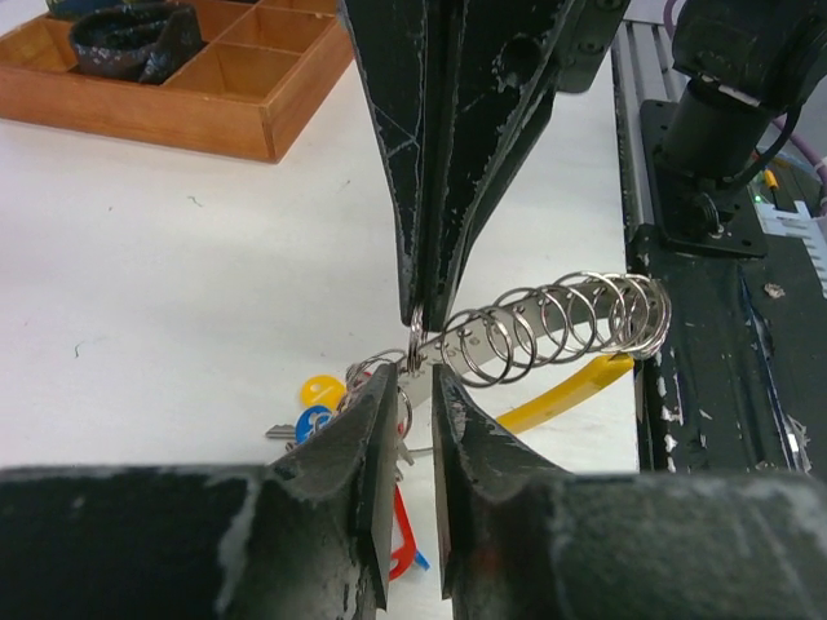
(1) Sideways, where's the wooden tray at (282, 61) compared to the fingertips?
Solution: Left by 4.4 inches.
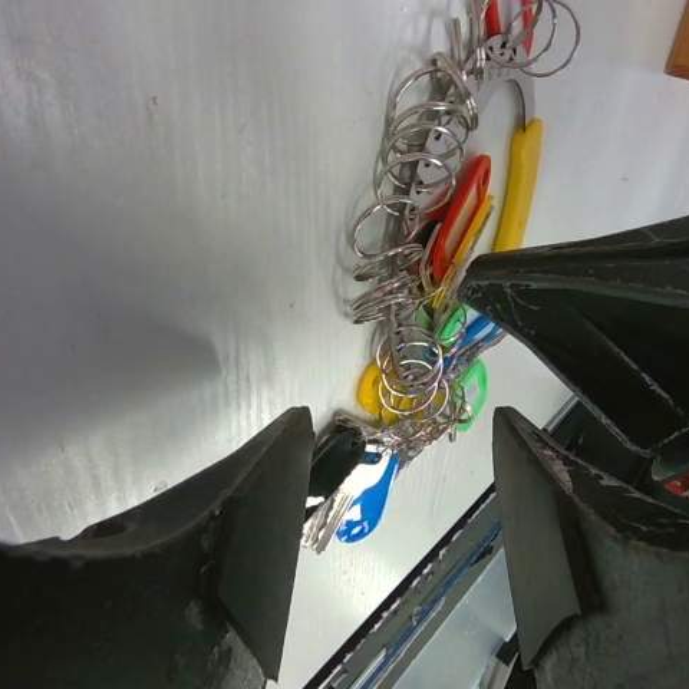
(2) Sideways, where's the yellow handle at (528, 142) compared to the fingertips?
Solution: Right by 1.9 inches.
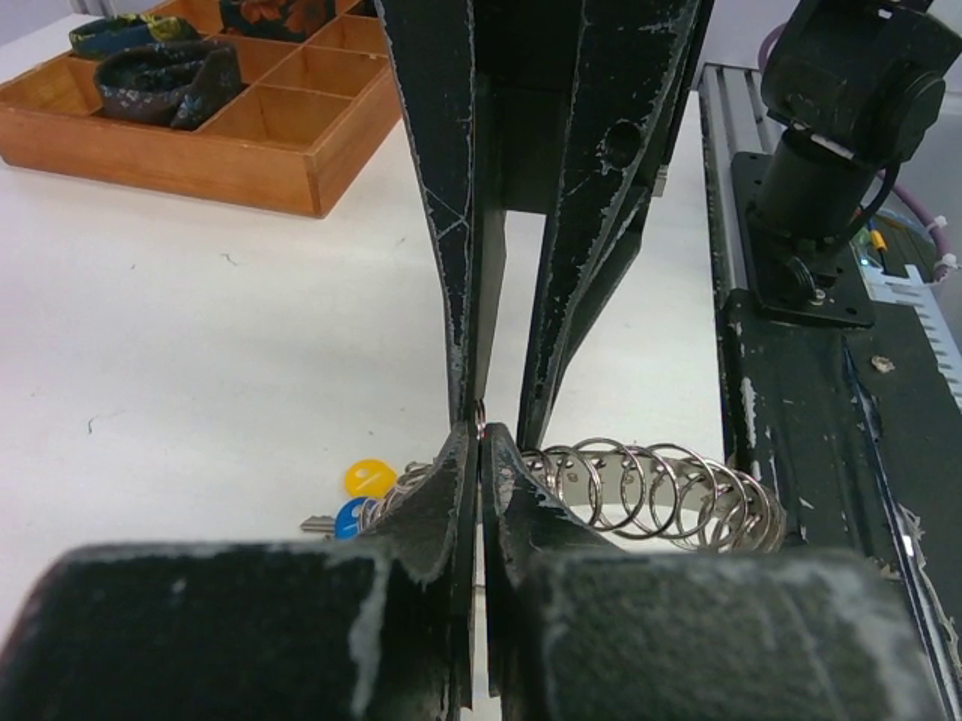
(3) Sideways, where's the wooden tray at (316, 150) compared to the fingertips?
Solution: Left by 4.3 inches.
